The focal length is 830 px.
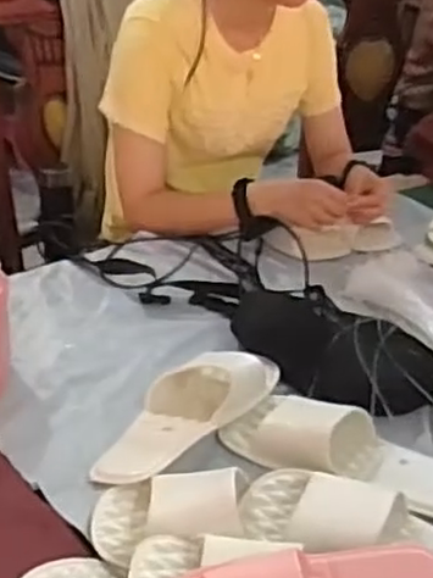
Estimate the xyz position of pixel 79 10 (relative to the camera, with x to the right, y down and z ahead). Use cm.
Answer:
(-23.7, -47.7, 150.6)

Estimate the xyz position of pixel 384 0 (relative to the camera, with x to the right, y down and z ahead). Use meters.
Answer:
(0.366, -0.622, 1.911)

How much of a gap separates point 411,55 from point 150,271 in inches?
39.46

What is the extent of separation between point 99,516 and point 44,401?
19.2 cm

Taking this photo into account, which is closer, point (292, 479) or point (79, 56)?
point (292, 479)

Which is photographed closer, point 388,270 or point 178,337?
point 178,337

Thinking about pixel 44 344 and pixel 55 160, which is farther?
pixel 55 160

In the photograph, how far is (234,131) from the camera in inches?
51.48

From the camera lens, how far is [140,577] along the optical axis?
64.7 centimetres

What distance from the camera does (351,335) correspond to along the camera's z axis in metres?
0.922

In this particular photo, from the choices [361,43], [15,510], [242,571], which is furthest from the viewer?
[361,43]

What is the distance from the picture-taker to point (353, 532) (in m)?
0.678

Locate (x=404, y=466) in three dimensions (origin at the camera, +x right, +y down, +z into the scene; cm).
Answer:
(18.7, 17.6, 81.7)

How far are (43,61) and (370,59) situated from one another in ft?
2.478

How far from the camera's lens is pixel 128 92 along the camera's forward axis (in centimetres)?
120.8

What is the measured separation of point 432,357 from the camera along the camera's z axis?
3.084 ft

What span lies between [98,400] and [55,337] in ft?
0.409

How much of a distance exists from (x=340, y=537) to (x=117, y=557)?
7.66 inches

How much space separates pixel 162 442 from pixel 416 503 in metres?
0.254

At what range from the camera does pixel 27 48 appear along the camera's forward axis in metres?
1.480

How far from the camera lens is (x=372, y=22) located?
6.350ft

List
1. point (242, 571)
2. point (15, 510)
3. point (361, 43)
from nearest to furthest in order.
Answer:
point (242, 571) < point (15, 510) < point (361, 43)

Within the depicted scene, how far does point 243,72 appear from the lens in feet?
4.213
